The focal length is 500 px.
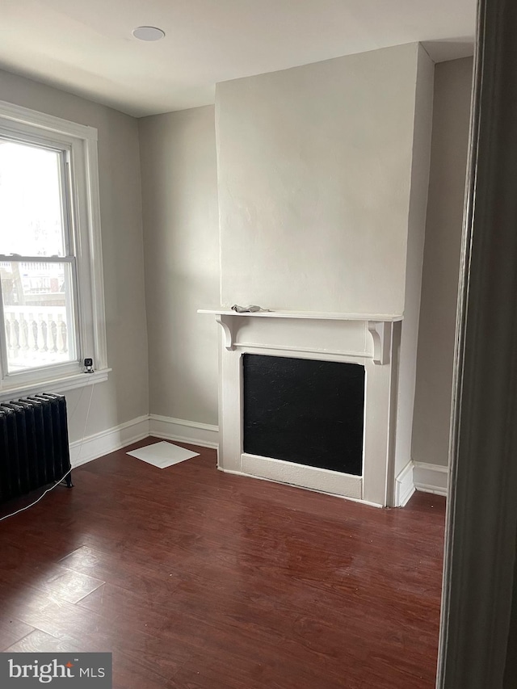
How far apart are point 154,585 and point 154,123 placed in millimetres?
3403

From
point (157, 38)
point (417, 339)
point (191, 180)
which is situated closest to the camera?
point (157, 38)

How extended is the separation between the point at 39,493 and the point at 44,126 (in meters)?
2.46

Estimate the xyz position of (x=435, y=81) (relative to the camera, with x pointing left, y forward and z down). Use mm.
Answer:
(-1078, 3070, -1603)

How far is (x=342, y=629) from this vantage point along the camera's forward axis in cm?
206

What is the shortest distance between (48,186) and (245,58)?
1.65 meters

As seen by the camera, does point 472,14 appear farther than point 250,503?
No

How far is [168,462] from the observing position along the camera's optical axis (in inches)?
152

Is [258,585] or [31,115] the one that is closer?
[258,585]

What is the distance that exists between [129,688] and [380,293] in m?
2.30

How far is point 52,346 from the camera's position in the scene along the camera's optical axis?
3.66 meters

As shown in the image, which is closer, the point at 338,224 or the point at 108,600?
the point at 108,600

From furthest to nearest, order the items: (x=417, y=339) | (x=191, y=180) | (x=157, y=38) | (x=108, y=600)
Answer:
(x=191, y=180)
(x=417, y=339)
(x=157, y=38)
(x=108, y=600)

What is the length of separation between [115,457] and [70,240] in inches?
67.1

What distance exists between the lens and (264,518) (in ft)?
9.75

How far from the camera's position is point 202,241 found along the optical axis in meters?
3.99

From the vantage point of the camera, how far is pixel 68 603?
2.23 meters

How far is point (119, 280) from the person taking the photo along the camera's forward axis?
4109 mm

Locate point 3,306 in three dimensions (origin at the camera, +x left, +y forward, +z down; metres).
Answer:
(1.66, 3.27, -0.25)

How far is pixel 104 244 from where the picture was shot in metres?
3.94

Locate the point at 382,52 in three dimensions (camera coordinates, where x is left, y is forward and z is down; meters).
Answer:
(-0.71, 2.86, -1.66)

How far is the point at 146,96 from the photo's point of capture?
11.9ft

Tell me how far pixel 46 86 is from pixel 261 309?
6.91 ft
